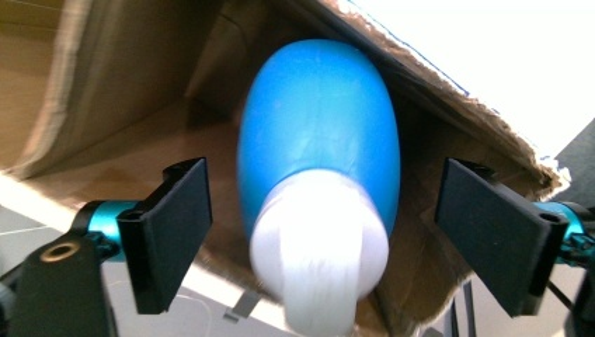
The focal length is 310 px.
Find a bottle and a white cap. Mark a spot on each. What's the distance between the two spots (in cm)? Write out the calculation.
Bottle: at (319, 164), depth ≈ 6.9 cm
White cap: at (319, 242), depth ≈ 5.3 cm
Gap across the image ≈ 1.4 cm
Depth gap = 6.9 − 5.3 = 1.6 cm
Total distance = √(gap across the image² + depth gap²) = √(1.4² + 1.6²) = 2.1 cm
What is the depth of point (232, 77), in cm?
24.0
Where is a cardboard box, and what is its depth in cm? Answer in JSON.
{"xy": [126, 79], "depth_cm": 12.4}
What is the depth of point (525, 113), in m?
0.253
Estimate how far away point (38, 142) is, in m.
0.089
